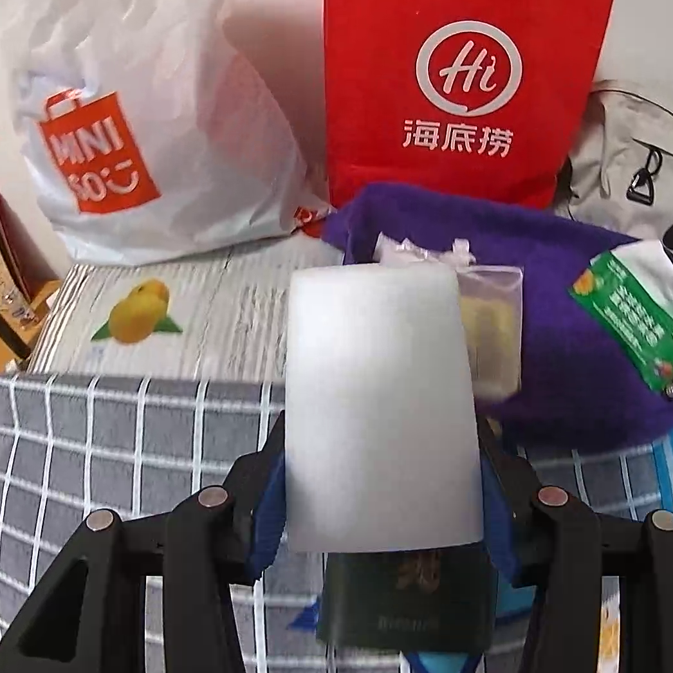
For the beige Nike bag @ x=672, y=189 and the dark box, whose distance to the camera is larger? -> The beige Nike bag is deeper.
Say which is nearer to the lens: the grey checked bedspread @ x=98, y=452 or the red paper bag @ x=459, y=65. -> Looks like the grey checked bedspread.
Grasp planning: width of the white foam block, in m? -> About 0.050 m, judging by the image.
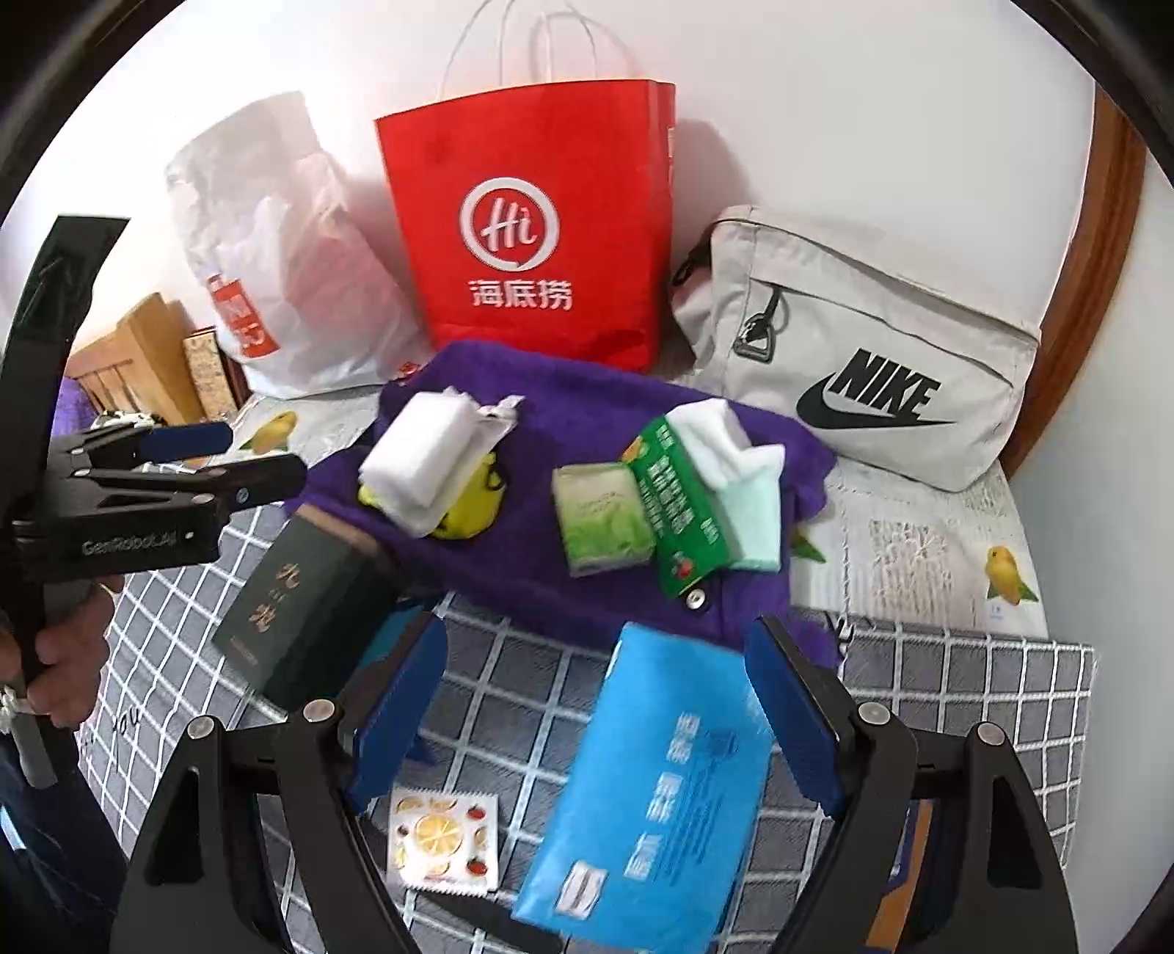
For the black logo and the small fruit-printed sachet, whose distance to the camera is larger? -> The black logo is deeper.
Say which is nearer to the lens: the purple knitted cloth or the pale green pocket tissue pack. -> Looks like the purple knitted cloth.
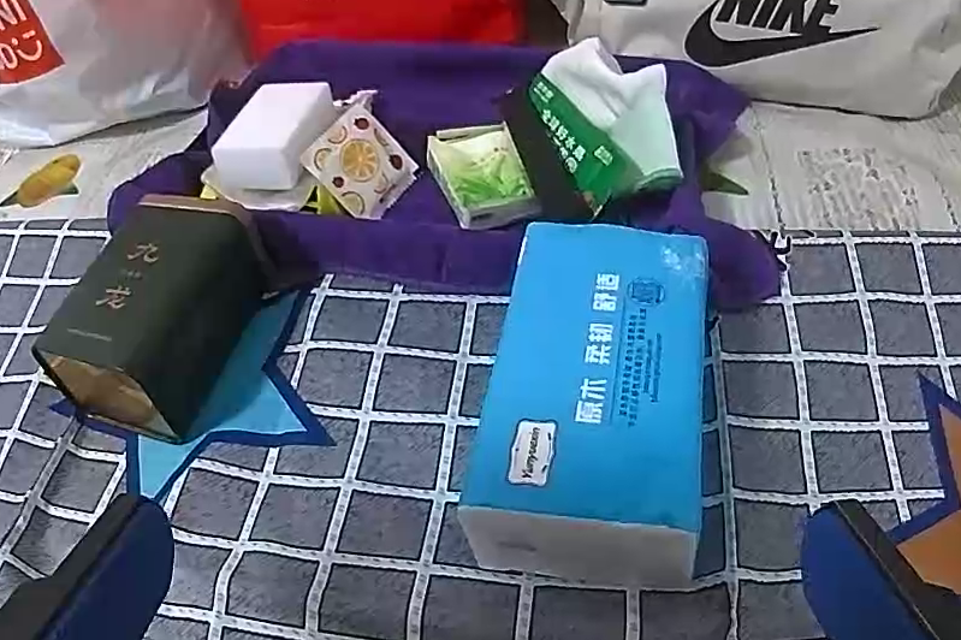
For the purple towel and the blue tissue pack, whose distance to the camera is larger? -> The purple towel is deeper.
